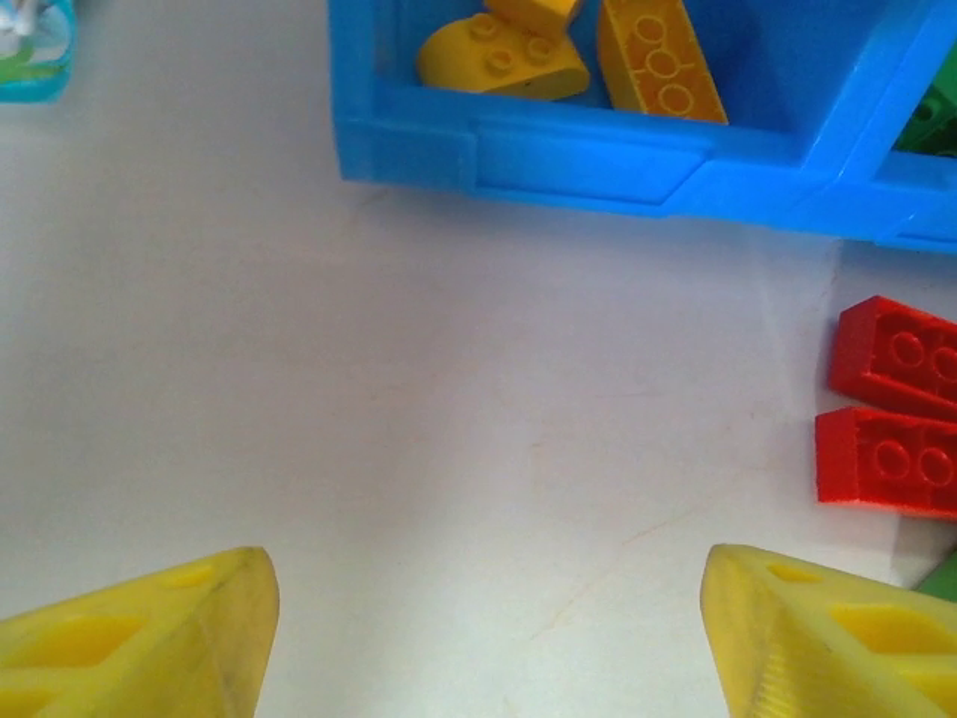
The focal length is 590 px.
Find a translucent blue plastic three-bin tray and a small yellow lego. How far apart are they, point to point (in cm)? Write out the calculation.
Translucent blue plastic three-bin tray: pixel (823, 81), depth ≈ 16.7 cm
Small yellow lego: pixel (480, 53), depth ≈ 21.4 cm
Offset in the image plane ≈ 10.3 cm
Depth offset = 21.4 - 16.7 = 4.7 cm
Total distance = √(offset in the image plane² + depth offset²) = √(10.3² + 4.7²) = 11.3 cm
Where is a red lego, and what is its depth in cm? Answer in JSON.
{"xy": [882, 459], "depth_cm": 19.4}
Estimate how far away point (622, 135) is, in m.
0.17
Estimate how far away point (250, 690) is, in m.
0.09
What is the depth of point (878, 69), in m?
0.16
